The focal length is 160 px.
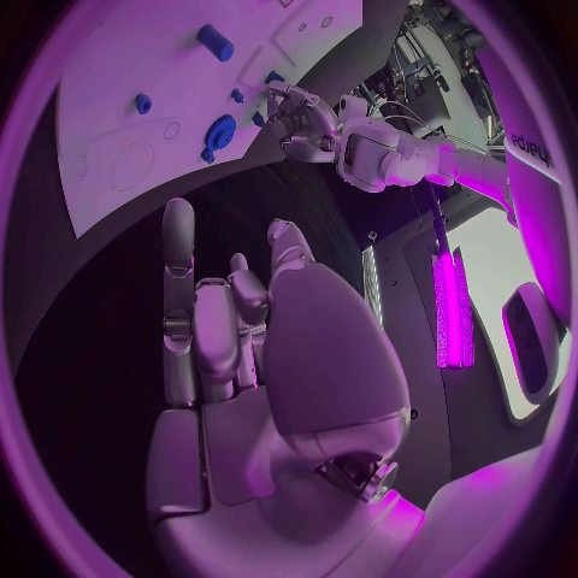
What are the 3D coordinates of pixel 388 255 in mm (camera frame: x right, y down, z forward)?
(1489, -383, 2037)

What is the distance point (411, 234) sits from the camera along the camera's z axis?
6.185 ft

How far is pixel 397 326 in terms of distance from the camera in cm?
134.9

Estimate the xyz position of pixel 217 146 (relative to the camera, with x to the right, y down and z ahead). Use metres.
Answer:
(-0.120, -0.204, 0.231)

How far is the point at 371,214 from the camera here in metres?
2.303

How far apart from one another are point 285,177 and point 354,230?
5.489ft

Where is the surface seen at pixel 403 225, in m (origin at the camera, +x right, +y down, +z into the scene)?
(1.926, -0.821, 2.129)

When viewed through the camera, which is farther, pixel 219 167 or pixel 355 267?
pixel 355 267

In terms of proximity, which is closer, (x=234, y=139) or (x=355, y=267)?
(x=234, y=139)

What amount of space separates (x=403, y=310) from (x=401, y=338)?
27.8 centimetres

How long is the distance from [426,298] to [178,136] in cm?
192.4

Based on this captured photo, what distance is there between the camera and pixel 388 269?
1.892m

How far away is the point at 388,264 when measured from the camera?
6.342 ft

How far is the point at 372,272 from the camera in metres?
2.090

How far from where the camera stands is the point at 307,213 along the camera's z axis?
150.0cm

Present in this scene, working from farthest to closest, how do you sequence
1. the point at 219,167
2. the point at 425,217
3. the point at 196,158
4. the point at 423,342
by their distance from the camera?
the point at 425,217 → the point at 423,342 → the point at 219,167 → the point at 196,158

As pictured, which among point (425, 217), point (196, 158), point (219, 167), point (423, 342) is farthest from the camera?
point (425, 217)

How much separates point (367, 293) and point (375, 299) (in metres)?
0.159

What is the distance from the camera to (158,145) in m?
0.142

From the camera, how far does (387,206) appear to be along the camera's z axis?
213.6cm

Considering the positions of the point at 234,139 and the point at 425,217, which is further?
the point at 425,217

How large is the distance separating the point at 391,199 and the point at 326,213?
119.7cm

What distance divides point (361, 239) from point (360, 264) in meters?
0.395
